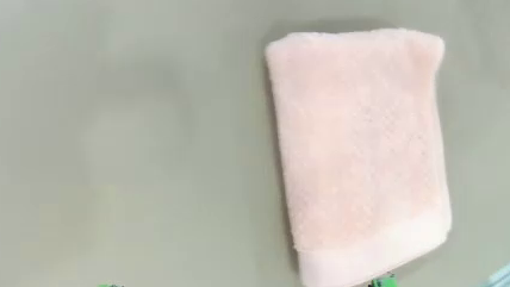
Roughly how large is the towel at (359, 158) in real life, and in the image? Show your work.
Actual size ≈ 24.0 cm
Edges: (354, 32), (364, 281)
Size in the image = √((364 - 354)² + (281 - 32)²) = 249 px
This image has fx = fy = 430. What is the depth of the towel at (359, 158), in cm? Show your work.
Distance from the camera = focal length · actual size / size in the image = 430 · 24.0 / 249 = 41.4 cm
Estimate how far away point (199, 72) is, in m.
0.405
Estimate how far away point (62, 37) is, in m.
0.356
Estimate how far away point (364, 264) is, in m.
0.401
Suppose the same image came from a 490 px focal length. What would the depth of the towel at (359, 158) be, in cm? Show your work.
Distance from the camera = focal length · actual size / size in the image = 490 · 24.0 / 249 = 47.2 cm
